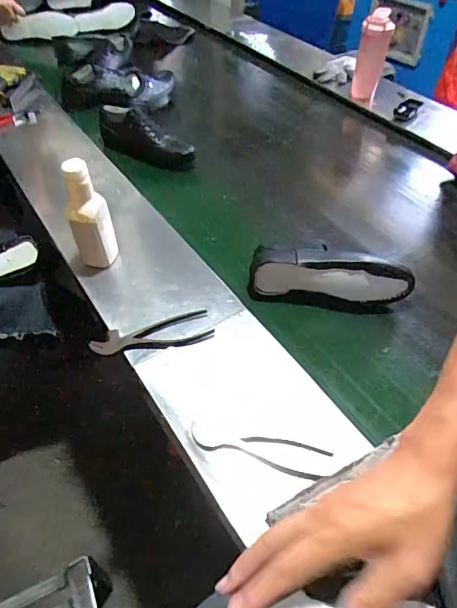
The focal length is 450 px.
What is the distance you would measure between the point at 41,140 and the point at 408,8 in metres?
2.00

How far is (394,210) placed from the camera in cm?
112.2

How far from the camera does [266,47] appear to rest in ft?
7.01

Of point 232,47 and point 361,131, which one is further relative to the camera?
point 232,47

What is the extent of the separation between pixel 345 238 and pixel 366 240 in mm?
45

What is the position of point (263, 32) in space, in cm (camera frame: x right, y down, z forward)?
(16.2, -126.6, 209.4)

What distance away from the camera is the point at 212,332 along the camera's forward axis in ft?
2.45

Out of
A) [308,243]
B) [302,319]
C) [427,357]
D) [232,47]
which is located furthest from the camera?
[232,47]

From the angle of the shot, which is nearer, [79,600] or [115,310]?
[115,310]

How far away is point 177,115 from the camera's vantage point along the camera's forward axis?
143.8 centimetres

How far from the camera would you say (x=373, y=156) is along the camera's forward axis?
1.25 metres

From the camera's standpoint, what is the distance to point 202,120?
1392 millimetres

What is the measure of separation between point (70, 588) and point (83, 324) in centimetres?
57.1

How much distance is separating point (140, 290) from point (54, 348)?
0.42m

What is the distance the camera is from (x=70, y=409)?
123.1 centimetres

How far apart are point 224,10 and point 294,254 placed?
5.698ft

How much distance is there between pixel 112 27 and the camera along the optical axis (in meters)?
2.00

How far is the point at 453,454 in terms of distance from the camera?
0.32 metres

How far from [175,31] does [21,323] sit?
1.50m

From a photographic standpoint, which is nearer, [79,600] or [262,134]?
[79,600]

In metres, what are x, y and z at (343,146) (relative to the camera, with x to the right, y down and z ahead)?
(0.348, -0.476, 1.352)

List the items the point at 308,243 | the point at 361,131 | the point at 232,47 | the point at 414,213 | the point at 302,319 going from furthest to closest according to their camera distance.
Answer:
1. the point at 232,47
2. the point at 361,131
3. the point at 414,213
4. the point at 308,243
5. the point at 302,319

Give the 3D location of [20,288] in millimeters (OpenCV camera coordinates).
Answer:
(-493, -37, 1063)
